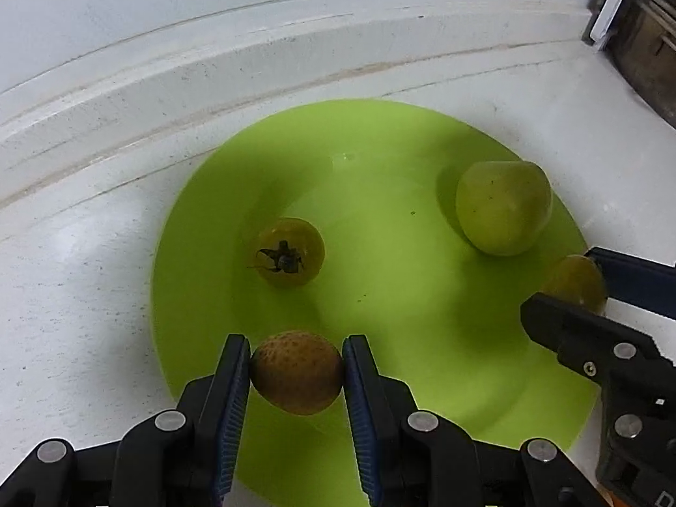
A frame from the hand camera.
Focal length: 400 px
Does the small tan fruit @ x=298, y=371 sit sideways between the pale green apple-like fruit @ x=504, y=201 and the image's left edge?
yes

If the small tan fruit @ x=298, y=371 were nudged slightly leftward in the image, would it get farther sideways from the pale green apple-like fruit @ x=504, y=201?
yes

Rotate this image 180 degrees: would the small tan fruit @ x=298, y=371 then appear higher than the pale green apple-like fruit @ x=504, y=201?
yes

If the pale green apple-like fruit @ x=504, y=201 and the small tan fruit @ x=298, y=371 swapped places, would the pale green apple-like fruit @ x=504, y=201 end up farther from the camera than it is now?
no

